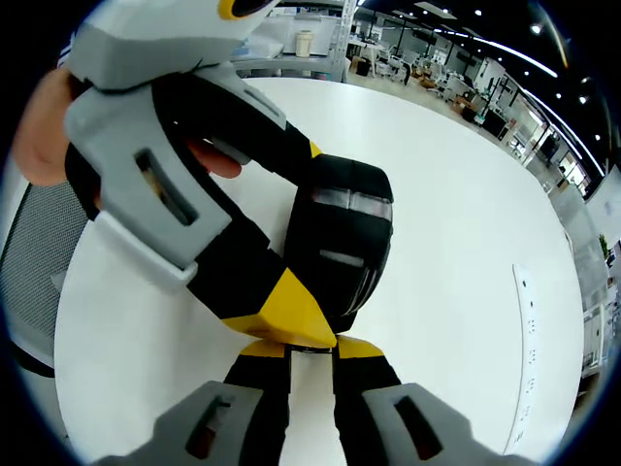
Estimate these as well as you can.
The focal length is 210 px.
(1) Tell me if point (x=234, y=400) is farther away than point (x=292, y=414). (yes/no)
Solution: no
(2) Tell me if point (x=417, y=282) is farther away than point (x=267, y=344). (yes/no)
Solution: yes
(3) Tell me if point (x=415, y=203) is farther away than point (x=312, y=193). (yes/no)
Solution: yes
(4) Estimate the camera's range to point (x=397, y=225). (in centimeters) No need to be exact. Spell it out.
Solution: eighteen centimetres
(5) How distant is point (x=397, y=225) from point (x=312, y=193) (centimeters)? No need to be exact. Spell it out.
Solution: thirteen centimetres
